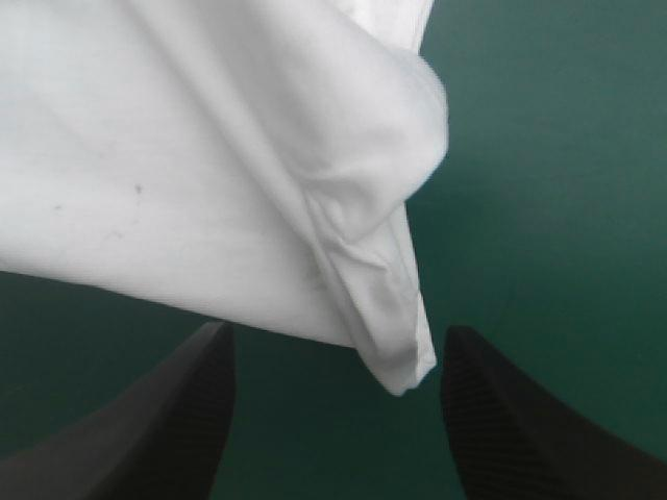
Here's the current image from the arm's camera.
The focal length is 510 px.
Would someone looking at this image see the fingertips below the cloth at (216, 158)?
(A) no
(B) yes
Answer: B
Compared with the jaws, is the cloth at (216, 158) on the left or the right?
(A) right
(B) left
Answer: B
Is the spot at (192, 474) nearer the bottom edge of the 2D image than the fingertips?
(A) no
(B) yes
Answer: B
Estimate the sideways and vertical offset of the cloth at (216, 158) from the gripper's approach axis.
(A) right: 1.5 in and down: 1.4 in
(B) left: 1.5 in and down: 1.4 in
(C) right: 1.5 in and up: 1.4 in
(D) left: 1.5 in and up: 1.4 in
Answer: D
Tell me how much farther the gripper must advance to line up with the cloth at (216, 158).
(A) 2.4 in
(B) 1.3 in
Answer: A
